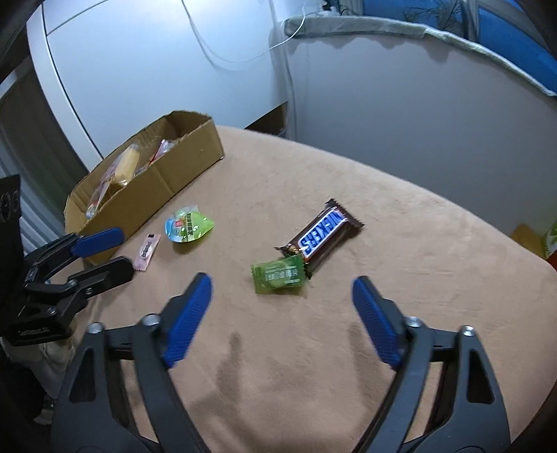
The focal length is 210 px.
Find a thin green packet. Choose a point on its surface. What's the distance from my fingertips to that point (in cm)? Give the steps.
Where the fingertips would meet: at (281, 279), depth ~ 12.9 cm
Thin green packet: at (285, 273), depth ~ 16.3 cm
Ahead = object depth - fingertip depth = 16.3 - 12.9 = 3.4 cm
Right of the fingertips ~ 0.3 cm
Down from the fingertips ~ 0.5 cm
Straight-line distance = sqrt(ahead**2 + right**2 + down**2) = sqrt(3.4**2 + 0.3**2 + 0.5**2) = 3.4 cm
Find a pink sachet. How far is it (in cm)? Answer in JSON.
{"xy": [146, 252], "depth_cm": 21.0}
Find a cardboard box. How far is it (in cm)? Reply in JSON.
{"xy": [198, 148], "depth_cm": 25.8}
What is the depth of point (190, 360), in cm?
13.7
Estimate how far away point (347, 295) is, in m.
0.157
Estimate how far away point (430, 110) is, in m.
0.416
